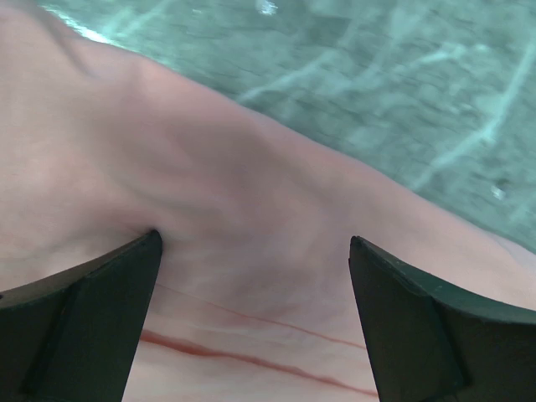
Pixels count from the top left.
jaw tips to the salmon-pink cloth at column 120, row 148 forward along the gripper's axis (cm):
2.0
side shift to align with the salmon-pink cloth at column 120, row 148 (cm; count right as positive):
-5.5
